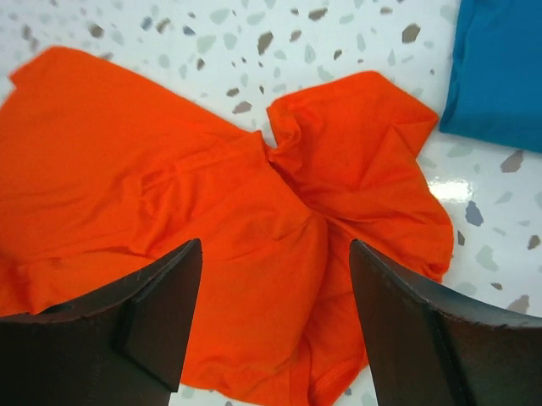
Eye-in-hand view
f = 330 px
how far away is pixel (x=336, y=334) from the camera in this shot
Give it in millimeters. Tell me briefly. Approximately 301 mm.
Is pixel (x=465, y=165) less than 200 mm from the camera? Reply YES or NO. NO
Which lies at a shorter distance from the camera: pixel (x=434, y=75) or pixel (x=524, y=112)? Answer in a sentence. Pixel (x=524, y=112) is closer to the camera.
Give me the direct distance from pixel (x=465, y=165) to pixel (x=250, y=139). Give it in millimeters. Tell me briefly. Somewhere around 193 mm.
